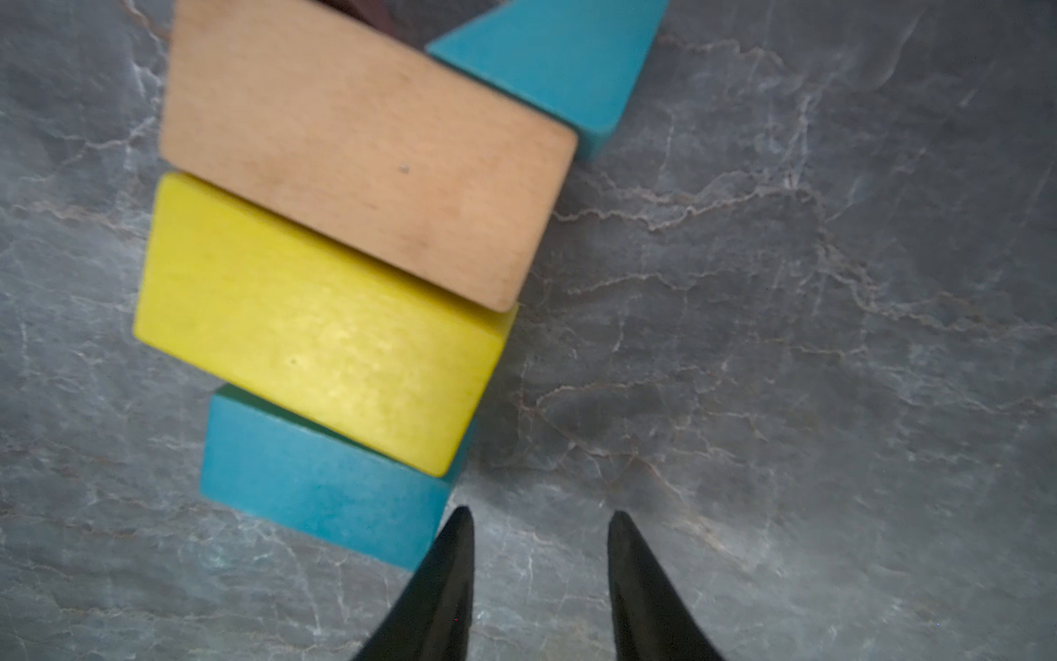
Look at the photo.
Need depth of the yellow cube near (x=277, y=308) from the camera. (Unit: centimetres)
About 6.3 centimetres.
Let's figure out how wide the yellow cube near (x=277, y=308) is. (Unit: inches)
My estimate is 1.2 inches.
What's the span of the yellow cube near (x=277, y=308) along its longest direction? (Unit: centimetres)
Approximately 6.0 centimetres.
